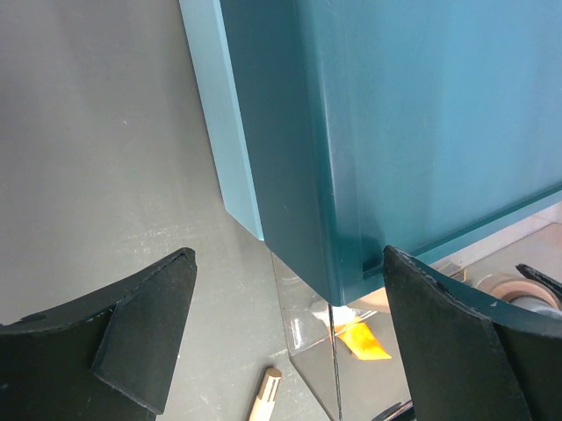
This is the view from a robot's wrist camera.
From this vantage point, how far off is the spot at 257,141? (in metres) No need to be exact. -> 0.18 m from the camera.
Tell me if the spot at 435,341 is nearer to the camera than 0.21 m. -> yes
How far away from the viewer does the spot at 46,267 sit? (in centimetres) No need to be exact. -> It's about 23 cm away.
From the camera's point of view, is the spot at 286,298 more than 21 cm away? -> yes
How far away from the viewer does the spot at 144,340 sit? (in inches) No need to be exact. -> The spot at 144,340 sits about 4 in away.
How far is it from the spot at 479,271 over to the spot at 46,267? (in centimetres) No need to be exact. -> About 50 cm, straight-line.
